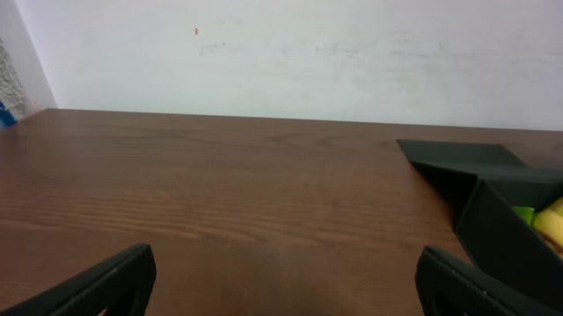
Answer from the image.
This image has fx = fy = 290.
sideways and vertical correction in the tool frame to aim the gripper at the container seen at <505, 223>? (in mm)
204 millimeters right; 95 millimeters down.
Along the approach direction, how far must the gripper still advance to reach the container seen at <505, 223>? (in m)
Roughly 0.137 meters.
